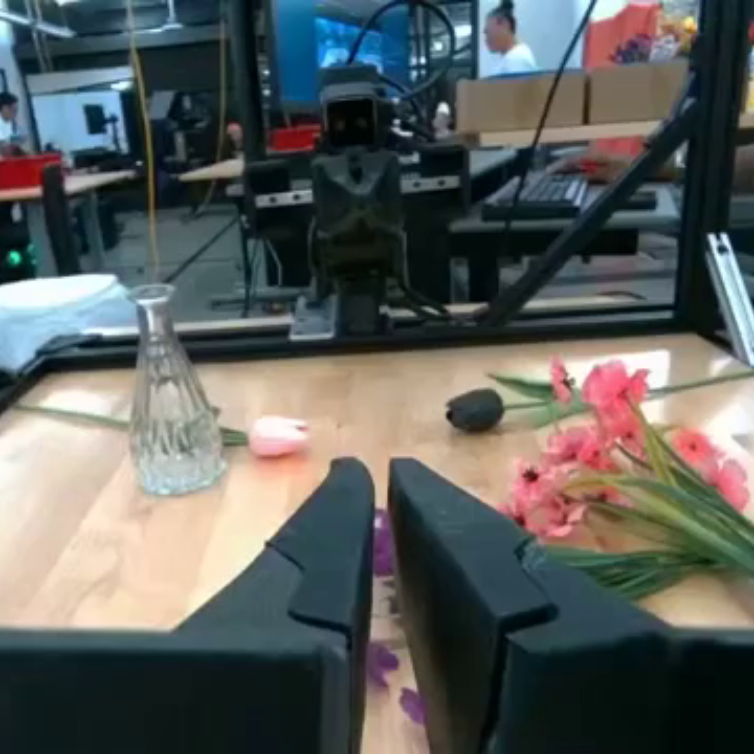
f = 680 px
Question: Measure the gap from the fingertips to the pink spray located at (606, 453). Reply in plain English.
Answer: Measured from the fingertips, the pink spray located at (606, 453) is 359 mm away.

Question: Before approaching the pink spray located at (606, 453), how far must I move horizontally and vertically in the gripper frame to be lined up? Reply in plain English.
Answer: To center the pink spray located at (606, 453) on the tool axis, the gripper moves 170 mm right and 131 mm down.

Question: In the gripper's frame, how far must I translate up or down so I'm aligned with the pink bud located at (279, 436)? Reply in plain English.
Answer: In the gripper's frame, the vertical correction needed to align with the pink bud located at (279, 436) is 161 mm down.

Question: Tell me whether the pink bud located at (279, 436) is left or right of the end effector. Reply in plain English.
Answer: In the photo, the pink bud located at (279, 436) is found to the left of the gripper.

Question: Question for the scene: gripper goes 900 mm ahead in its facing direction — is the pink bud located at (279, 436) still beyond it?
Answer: No.

